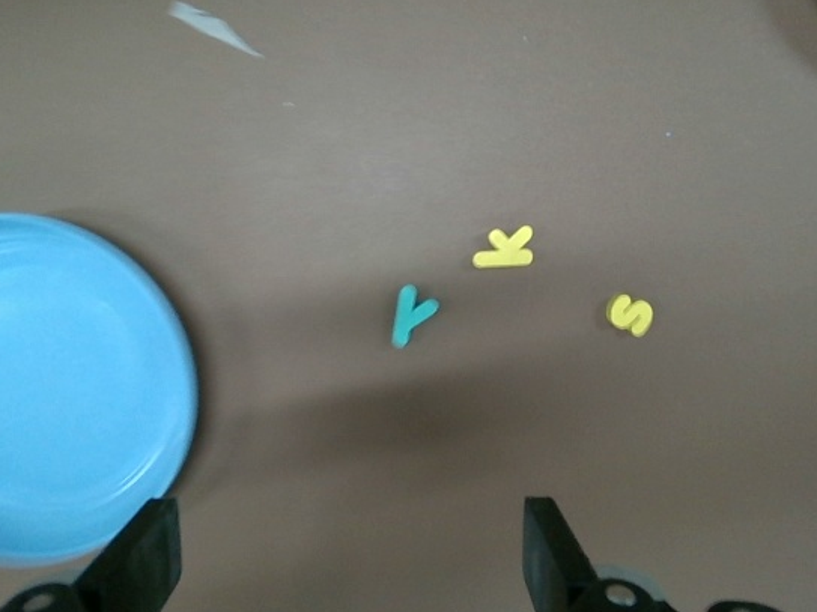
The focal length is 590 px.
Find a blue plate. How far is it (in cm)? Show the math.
Pixel: (51, 391)
Edge pixels: (50, 218), (50, 561)
Size in the image = 561 − 218 = 343 px
True size ≈ 19.8 cm
Depth = focal length × true size / size in the image = 590 × 19.8 / 343 = 34.1 cm
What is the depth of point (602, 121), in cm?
32.8
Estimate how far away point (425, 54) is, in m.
0.32
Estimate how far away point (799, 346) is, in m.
0.34
